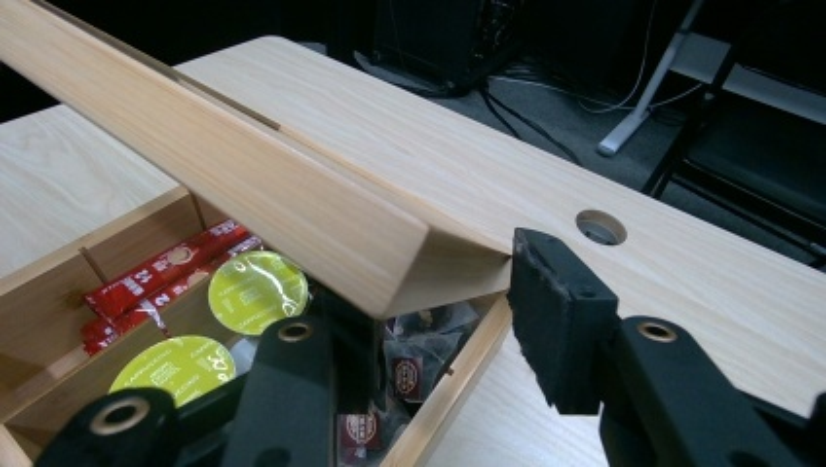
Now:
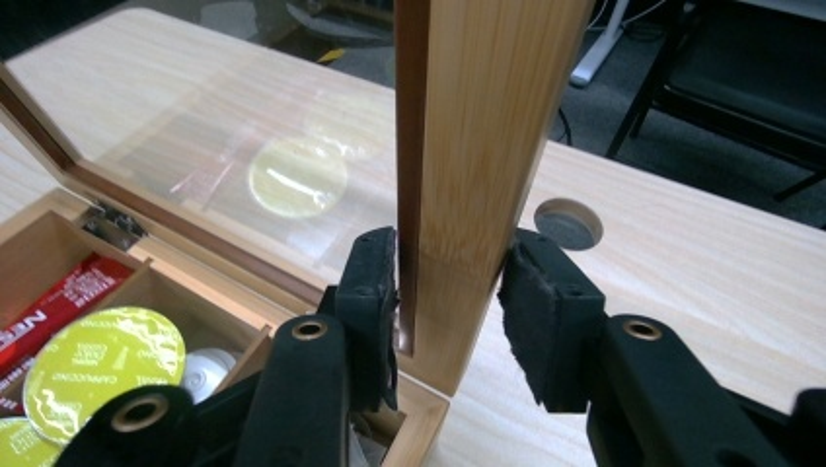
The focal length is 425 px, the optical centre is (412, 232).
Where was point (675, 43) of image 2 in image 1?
[696, 125]
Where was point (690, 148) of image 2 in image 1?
hidden
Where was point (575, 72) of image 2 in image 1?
[603, 143]
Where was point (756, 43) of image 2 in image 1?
[768, 135]
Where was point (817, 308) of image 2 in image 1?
[784, 308]
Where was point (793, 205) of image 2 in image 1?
hidden
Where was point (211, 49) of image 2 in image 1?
[333, 72]
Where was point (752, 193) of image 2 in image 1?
hidden
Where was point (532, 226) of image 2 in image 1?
[572, 227]
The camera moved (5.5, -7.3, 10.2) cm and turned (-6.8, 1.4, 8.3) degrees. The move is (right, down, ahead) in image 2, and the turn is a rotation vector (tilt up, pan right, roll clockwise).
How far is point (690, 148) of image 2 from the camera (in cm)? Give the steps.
Match in image 1: hidden, so can't triangulate
Depth ≈ 131.5 cm
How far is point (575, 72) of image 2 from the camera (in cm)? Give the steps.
Match in image 1: (603, 143)
Lens distortion: small
Without the rotation = (603, 143) rotated by (6.8, -1.4, -8.3) degrees = (579, 63)
Parallax in y = 63 - 72 = -9 px, too small to triangulate
Depth ≈ 150.3 cm
